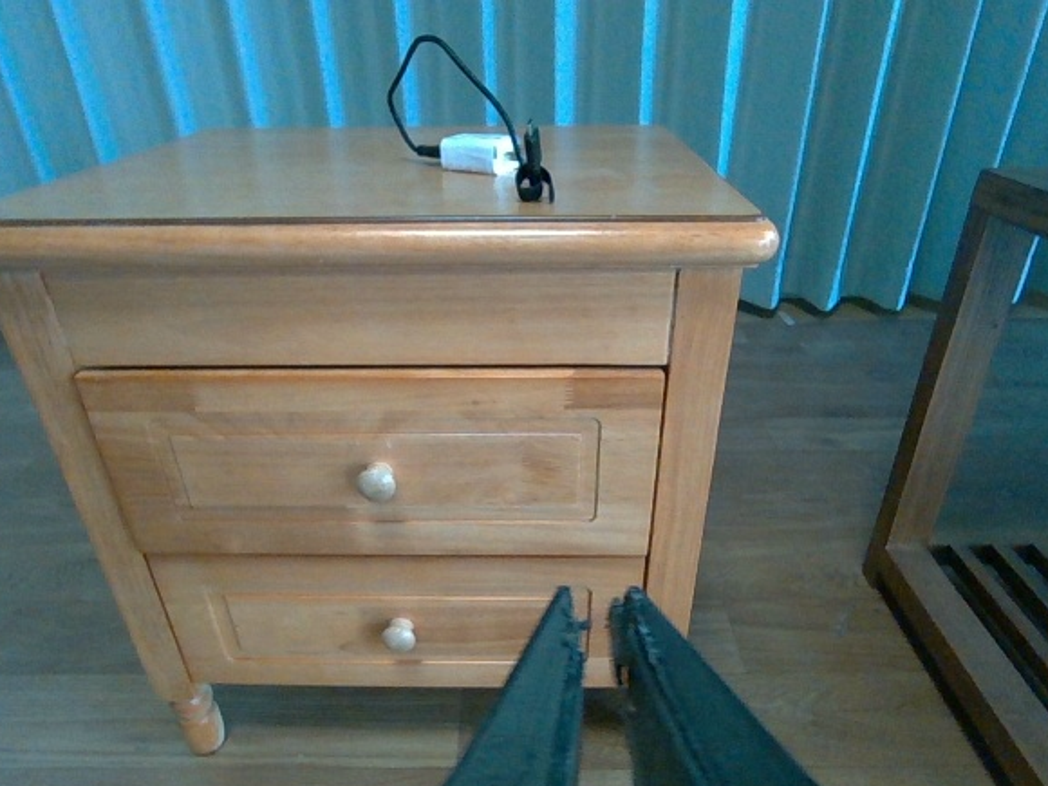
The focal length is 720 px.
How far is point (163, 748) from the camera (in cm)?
67.6
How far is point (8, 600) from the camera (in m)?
0.847
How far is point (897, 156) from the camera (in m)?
1.461
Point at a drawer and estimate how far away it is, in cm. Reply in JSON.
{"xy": [230, 461], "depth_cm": 48.3}
